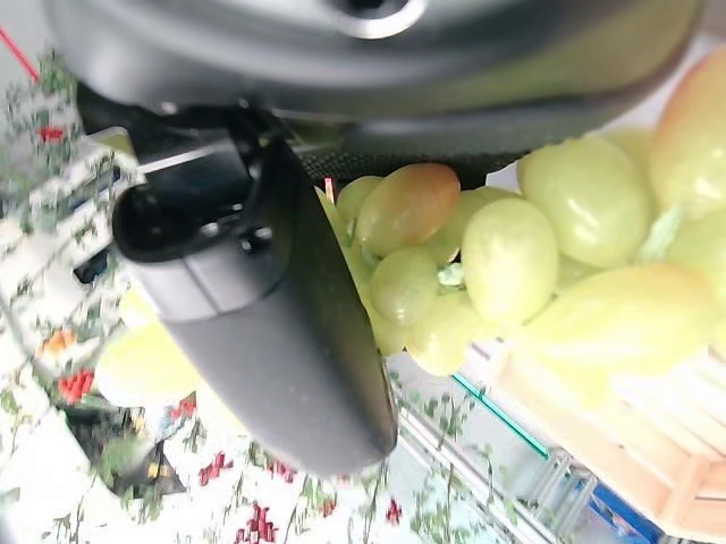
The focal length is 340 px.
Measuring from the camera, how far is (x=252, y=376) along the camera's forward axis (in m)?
0.07

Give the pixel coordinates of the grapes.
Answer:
[499,260]

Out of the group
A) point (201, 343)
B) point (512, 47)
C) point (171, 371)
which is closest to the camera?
point (512, 47)

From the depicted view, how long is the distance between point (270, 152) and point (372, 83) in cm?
2.1

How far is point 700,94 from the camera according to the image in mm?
65

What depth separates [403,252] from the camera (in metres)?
0.09

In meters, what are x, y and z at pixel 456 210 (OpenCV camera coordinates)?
(0.027, -0.021, 0.094)

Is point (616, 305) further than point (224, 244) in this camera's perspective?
Yes

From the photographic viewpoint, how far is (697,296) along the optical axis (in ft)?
0.22

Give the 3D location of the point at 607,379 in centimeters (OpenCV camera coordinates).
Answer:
(6.0, 2.3, 8.1)

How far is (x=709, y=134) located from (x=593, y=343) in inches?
1.83

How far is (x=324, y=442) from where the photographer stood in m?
0.08

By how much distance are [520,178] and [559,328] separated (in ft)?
0.12

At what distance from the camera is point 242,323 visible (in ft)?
0.20

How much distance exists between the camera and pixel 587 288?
7.9cm

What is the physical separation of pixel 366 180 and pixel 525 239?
4.7cm

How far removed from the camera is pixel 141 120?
0.05 m

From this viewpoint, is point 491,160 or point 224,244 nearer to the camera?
point 224,244
